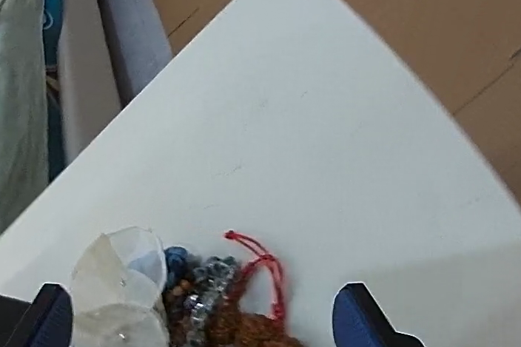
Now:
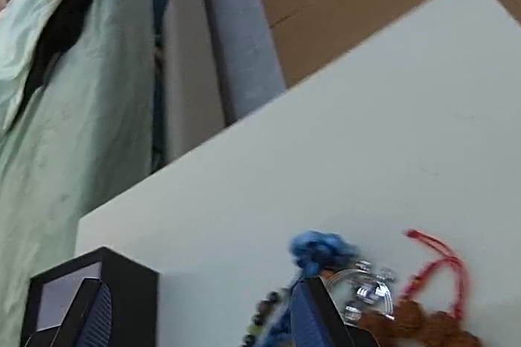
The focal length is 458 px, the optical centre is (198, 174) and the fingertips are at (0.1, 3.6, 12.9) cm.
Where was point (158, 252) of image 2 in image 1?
[32, 284]
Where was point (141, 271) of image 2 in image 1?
[14, 304]
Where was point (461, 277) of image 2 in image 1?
[279, 277]
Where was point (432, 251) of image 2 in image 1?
[249, 251]
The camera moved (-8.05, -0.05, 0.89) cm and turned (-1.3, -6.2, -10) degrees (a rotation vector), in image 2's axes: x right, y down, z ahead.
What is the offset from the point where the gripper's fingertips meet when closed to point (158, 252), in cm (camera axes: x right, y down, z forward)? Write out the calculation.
Same point in image 1: (32, 284)
Lens distortion: too large to triangulate
Estimated depth ≈ 37.1 cm
Right of the camera = (x - centre x) · depth / focal length = (158 - 198) · 37.1 / 458 = -3.2 cm
Down from the camera = (y - centre y) · depth / focal length = (252 - 174) · 37.1 / 458 = 6.3 cm
From the fingertips = (right, down, depth) - fingertips = (-3.2, 6.3, 37.1) - (0.1, 3.6, 12.9) = (-3.3, 2.7, 24.2) cm
Between the fingers? no
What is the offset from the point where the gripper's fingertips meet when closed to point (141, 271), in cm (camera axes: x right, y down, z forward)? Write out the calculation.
Same point in image 1: (14, 304)
Lens distortion: too large to triangulate
Estimated depth ≈ 34.3 cm
Right of the camera = (x - centre x) · depth / focal length = (141 - 198) · 34.3 / 458 = -4.3 cm
Down from the camera = (y - centre y) · depth / focal length = (271 - 174) · 34.3 / 458 = 7.3 cm
From the fingertips = (right, down, depth) - fingertips = (-4.3, 7.3, 34.3) - (0.1, 3.6, 12.9) = (-4.4, 3.7, 21.4) cm
Between the fingers? no
